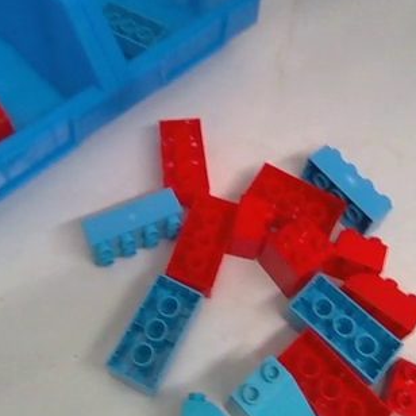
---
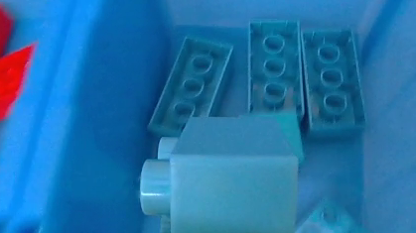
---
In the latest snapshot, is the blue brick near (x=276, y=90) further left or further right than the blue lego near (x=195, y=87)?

Right

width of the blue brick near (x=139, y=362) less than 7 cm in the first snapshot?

Yes

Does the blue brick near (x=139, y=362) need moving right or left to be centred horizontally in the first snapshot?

Right

